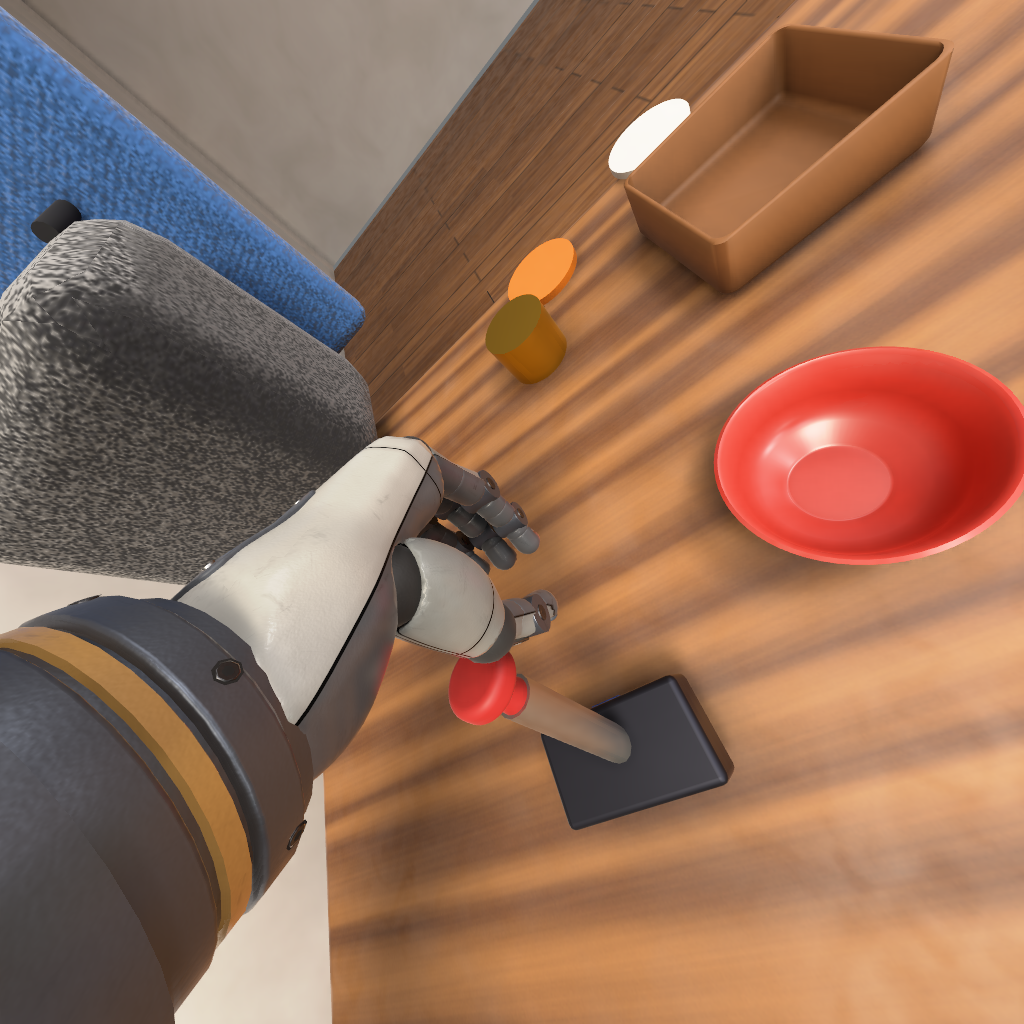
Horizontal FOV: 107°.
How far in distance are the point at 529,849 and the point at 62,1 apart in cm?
449.3

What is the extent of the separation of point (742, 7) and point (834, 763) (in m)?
2.550

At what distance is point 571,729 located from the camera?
0.167 metres

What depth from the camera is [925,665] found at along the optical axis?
6.91 inches

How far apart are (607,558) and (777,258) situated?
0.821 feet

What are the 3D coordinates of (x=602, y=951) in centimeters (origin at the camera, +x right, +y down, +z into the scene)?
(5.1, 25.0, 21.3)

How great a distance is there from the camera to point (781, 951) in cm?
17.5

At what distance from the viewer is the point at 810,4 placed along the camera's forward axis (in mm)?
328

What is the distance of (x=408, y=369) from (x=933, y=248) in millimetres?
2164

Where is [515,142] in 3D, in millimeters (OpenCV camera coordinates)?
(20, -2162, 2192)

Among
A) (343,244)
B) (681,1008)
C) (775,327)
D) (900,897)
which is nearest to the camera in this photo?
(900,897)

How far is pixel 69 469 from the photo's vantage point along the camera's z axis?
339mm

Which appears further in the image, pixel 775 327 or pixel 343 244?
pixel 343 244

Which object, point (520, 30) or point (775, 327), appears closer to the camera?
point (775, 327)

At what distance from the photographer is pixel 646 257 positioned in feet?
1.143

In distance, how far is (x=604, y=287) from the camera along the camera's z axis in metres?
0.368

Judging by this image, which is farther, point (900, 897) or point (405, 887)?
point (405, 887)

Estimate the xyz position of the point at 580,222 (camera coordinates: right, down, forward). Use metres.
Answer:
(0.077, -0.324, 0.419)

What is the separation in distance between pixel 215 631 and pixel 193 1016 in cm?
128.1

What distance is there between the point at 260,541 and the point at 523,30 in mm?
4224

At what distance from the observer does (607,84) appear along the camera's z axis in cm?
182.7

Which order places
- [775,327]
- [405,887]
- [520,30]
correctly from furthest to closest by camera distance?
[520,30] > [405,887] > [775,327]

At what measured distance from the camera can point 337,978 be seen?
307 mm
